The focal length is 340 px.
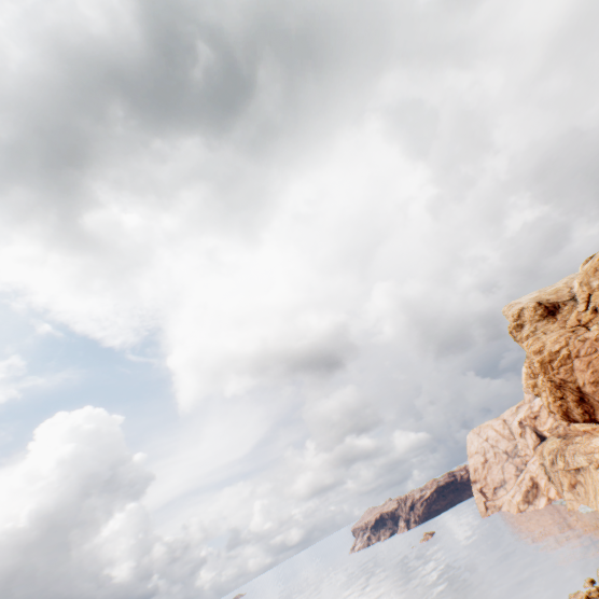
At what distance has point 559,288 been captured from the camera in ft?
204

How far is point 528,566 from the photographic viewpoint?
73.2m

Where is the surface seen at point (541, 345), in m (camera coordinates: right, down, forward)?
(39.47, 7.51, 54.67)

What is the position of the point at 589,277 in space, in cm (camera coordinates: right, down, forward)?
(4526, -336, 5197)

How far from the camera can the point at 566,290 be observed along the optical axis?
2378 inches

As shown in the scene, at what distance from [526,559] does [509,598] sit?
1633 cm

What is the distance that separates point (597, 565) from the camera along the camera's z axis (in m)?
59.6

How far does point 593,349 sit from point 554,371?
600cm

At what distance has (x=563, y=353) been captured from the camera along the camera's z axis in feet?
159

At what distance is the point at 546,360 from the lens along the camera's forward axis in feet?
164

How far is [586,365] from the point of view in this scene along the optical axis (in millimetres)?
45063

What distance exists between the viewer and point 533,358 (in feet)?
183

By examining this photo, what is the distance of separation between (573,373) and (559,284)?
924 inches

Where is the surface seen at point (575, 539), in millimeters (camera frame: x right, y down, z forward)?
(60363, 52246, 73030)

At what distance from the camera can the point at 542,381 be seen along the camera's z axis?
176ft
